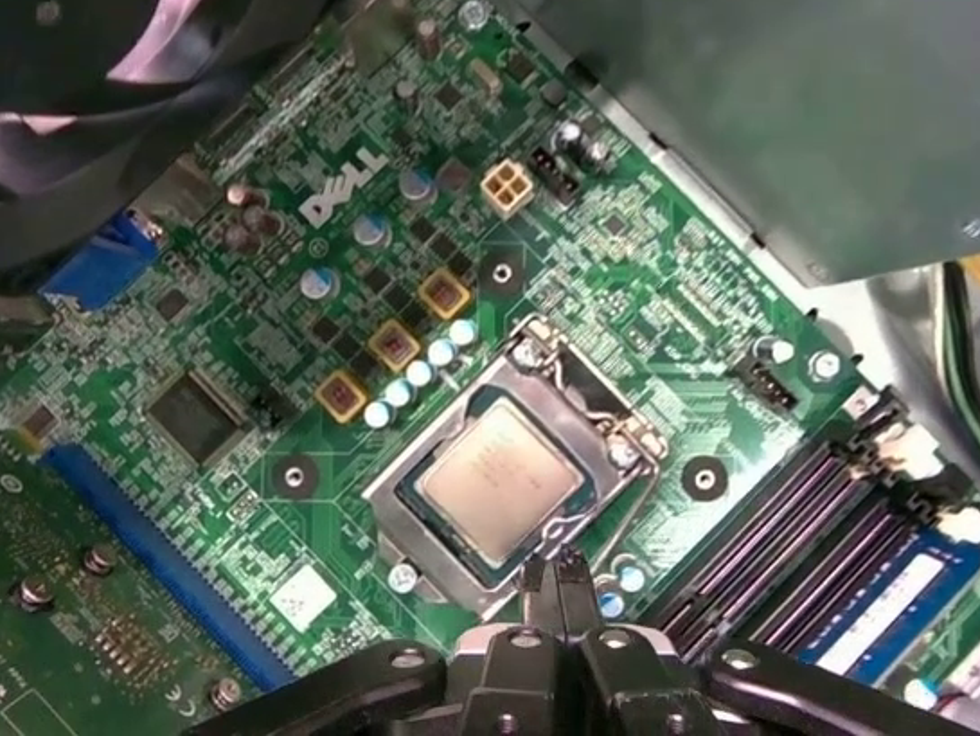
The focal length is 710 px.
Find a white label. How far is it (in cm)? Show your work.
Position in the image: (304, 596)
Endpoints: (285, 615), (322, 581)
Apparent size = sqrt((322 - 285)**2 + (615 - 581)**2) = 50 px
Real size ~ 1.3 cm
Depth = focal length * real size / apparent size = 710 * 1.3 / 50 = 18.5 cm
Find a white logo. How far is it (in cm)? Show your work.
Position in the image: (337, 191)
Endpoints: (308, 218), (375, 155)
Apparent size = sqrt((375 - 308)**2 + (218 - 155)**2) = 92 px
Real size ~ 2.5 cm
Depth = focal length * real size / apparent size = 710 * 2.5 / 92 = 19.3 cm
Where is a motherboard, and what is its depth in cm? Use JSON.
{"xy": [436, 339], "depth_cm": 18.6}
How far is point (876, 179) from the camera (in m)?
0.14
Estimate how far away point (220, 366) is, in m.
0.19
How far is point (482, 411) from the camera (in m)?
0.18
